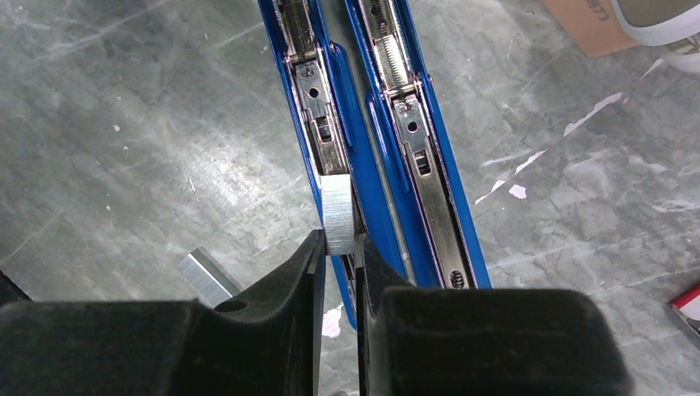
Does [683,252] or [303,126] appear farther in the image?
[683,252]

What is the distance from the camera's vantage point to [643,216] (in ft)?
0.578

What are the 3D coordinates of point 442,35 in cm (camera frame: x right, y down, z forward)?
(4.0, -7.4, 16.5)

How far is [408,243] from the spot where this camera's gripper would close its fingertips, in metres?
0.046

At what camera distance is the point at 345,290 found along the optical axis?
0.607 ft

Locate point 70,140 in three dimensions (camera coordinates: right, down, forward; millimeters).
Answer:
(-152, -30, 189)

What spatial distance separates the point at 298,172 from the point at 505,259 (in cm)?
11.6

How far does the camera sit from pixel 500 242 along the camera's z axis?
0.184 m

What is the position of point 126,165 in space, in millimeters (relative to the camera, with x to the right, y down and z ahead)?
(-122, -16, 189)

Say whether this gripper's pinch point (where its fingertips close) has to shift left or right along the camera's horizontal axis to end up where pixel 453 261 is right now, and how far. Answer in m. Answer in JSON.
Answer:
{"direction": "right", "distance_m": 0.049}

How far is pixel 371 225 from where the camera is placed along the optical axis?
17.4 cm

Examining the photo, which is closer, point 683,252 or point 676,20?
point 676,20

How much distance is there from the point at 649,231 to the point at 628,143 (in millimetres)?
47

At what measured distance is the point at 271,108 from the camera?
7.00 inches

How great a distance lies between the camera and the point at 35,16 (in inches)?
6.94

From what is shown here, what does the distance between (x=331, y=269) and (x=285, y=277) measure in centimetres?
10.1

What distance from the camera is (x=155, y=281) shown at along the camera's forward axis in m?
0.203

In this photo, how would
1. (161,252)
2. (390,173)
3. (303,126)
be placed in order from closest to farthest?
(303,126), (390,173), (161,252)

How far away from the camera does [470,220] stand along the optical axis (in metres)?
0.172

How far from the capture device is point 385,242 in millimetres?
179

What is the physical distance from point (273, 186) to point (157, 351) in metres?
0.158

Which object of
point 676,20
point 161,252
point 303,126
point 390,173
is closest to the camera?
point 676,20

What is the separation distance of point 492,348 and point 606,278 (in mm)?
195

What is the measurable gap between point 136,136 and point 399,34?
14.3cm

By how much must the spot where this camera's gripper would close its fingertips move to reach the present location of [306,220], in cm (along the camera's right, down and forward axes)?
(-2.0, -0.6, 3.9)

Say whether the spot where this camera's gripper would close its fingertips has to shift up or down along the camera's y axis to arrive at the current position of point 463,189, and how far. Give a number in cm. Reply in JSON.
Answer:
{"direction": "up", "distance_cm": 2.2}
